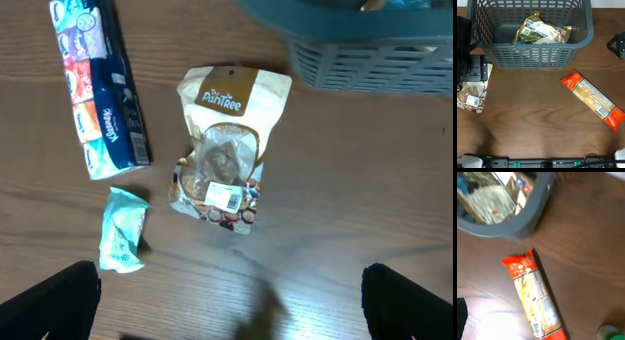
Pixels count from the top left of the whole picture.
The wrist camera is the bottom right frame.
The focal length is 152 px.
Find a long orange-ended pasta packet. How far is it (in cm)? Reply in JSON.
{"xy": [534, 298], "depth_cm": 42.7}
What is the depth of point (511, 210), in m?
0.412
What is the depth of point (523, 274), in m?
0.434
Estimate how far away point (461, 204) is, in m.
0.454
